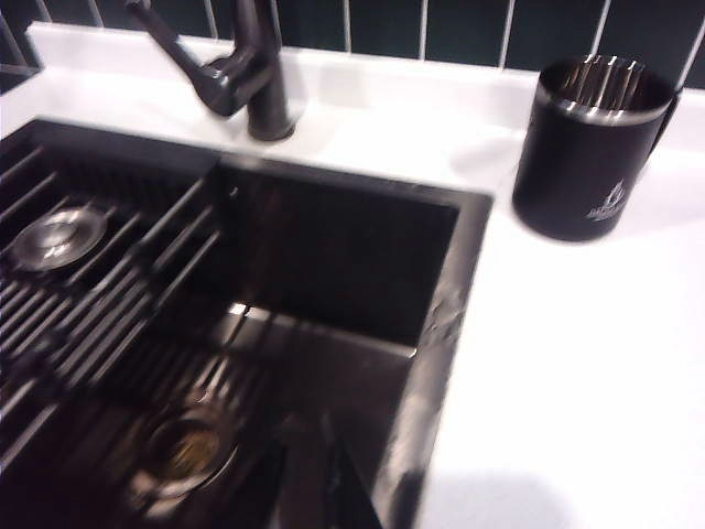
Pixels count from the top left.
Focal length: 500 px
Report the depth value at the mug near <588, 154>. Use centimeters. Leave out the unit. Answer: 32.6
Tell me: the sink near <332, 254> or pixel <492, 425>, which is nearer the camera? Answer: pixel <492, 425>
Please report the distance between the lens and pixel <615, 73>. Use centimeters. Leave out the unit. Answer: 35.8
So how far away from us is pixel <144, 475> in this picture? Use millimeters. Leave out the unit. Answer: 484
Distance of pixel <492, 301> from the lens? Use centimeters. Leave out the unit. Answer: 34.9
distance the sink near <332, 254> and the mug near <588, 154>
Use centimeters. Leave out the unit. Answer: 25.5
